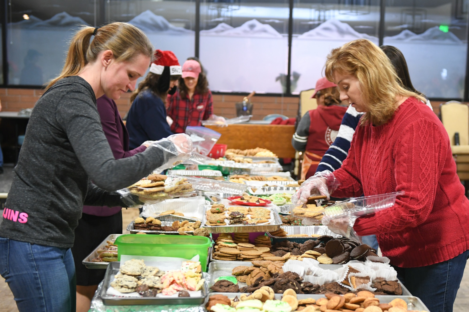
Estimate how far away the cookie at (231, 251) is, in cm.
165.5
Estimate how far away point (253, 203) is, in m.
2.248
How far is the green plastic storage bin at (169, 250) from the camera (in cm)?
142.8
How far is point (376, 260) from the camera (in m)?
1.554
